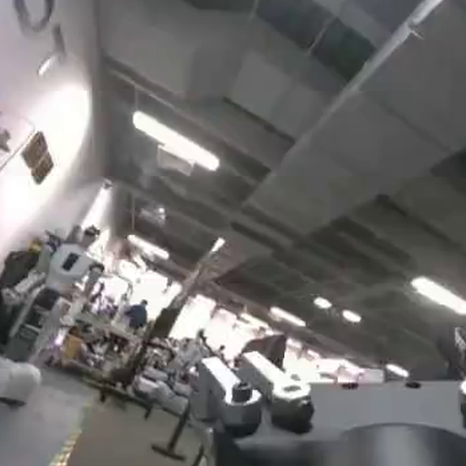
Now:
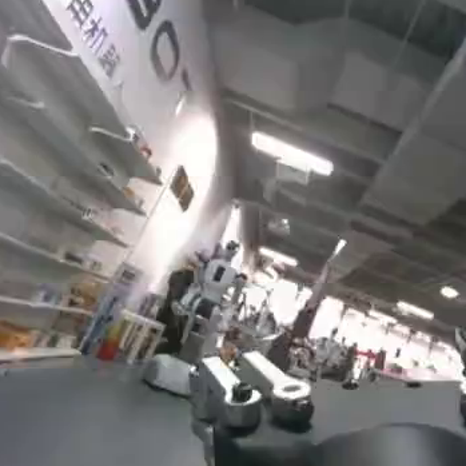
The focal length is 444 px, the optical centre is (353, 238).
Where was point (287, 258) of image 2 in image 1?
[159, 249]
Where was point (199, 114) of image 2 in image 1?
[71, 78]
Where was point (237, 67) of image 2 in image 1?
[125, 37]
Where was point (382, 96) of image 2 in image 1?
[279, 102]
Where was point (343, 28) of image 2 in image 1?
[248, 26]
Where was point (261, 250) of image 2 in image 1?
[129, 237]
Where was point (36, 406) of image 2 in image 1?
out of view
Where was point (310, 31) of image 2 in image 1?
[213, 20]
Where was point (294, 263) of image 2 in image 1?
[166, 256]
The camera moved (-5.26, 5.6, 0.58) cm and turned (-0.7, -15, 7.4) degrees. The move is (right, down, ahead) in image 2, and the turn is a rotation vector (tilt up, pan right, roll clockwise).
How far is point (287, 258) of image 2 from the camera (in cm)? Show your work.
In image 1: (159, 249)
Lens distortion: small
With the camera's turn undone = (159, 249) rotated by (0.7, 15, -7.4) degrees = (288, 259)
Parallax in x = 288 - 287 = 1 px, too small to triangulate
Depth by eye: about 1036.3 cm
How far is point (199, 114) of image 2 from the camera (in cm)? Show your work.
In image 1: (71, 78)
Lens distortion: too large to triangulate
Depth by eye: about 614.0 cm
